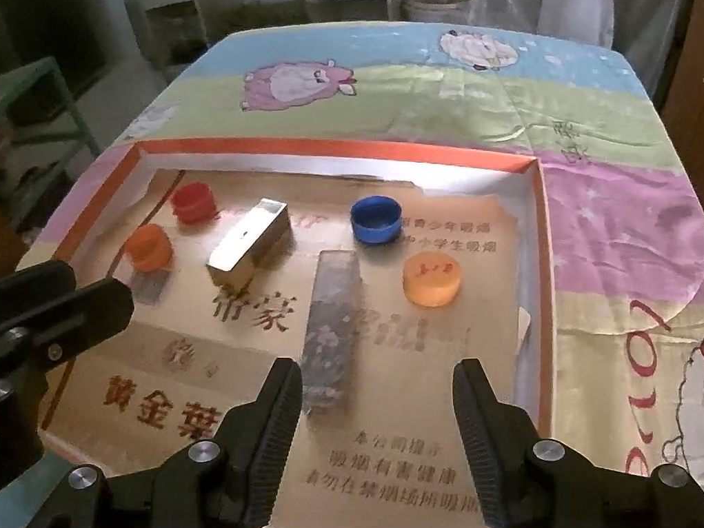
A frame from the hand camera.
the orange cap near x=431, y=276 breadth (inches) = 1.2
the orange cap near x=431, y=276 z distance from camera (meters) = 0.212
